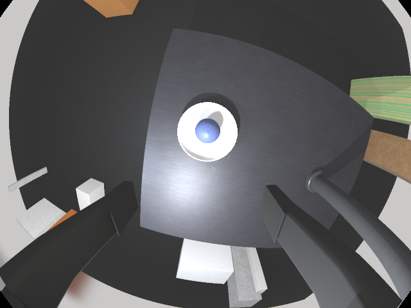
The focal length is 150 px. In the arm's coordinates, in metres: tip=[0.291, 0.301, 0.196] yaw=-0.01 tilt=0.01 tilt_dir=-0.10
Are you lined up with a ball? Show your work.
Ball: at (207, 130)
Where the gripper would land: (205, 134)
Gap right in the image ≈ 0.006 m
Gap up in the image ≈ 0.011 m
Image right, in the arm's axes = (cos(yaw), sin(yaw)) = (cos(-0.01), sin(-0.01)) = (1.000, -0.010)
Image up, in the arm's axes = (-sin(yaw), cos(yaw)) = (0.010, 1.000)
Move = gap right * image right + gap up * image up = 0.006 * (1.000, -0.010) + 0.011 * (0.010, 1.000) = (0.006, 0.011) m
Goal = tip + move = (0.291, 0.301) + (0.006, 0.011) = (0.297, 0.312) m
Distance to move = sqrt(0.006^2 + 0.011^2) = 0.013 m
Lined up (within 0.02 m)? 0.013 < 0.02, so yes
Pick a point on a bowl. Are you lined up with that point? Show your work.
Bowl: at (202, 148)
Where the gripper would land: (205, 134)
Gap right in the image ≈ -0.010 m
Gap up in the image ≈ -0.049 m
Image right, in the arm's axes = (cos(yaw), sin(yaw)) = (cos(-0.01), sin(-0.01)) = (1.000, -0.010)
Image up, in the arm's axes = (-sin(yaw), cos(yaw)) = (0.010, 1.000)
Move = gap right * image right + gap up * image up = -0.010 * (1.000, -0.010) + (-0.049) * (0.010, 1.000) = (-0.010, -0.049) m
Goal = tip + move = (0.291, 0.301) + (-0.010, -0.049) = (0.281, 0.252) m
Distance to move = sqrt((-0.010)^2 + (-0.049)^2) = 0.050 m
Lined up (within 0.02 m)? 0.050 >= 0.02, so no
